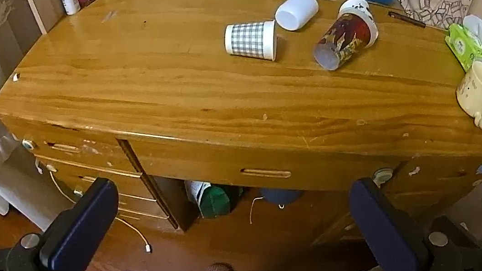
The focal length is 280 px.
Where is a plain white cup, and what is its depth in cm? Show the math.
Location: (299, 9)
Endpoints: (286, 0), (307, 21)
Size in the image = √((307 − 286)² + (21 − 0)²) = 30 px
Real size ≈ 6.0 cm
Depth = focal length × real size ÷ size in the image = 280 × 6.0 ÷ 30 = 56.0 cm
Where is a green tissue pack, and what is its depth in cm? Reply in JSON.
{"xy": [466, 46], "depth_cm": 46.8}
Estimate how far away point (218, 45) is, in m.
0.53
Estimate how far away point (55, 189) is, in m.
0.78
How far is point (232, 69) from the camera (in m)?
0.48
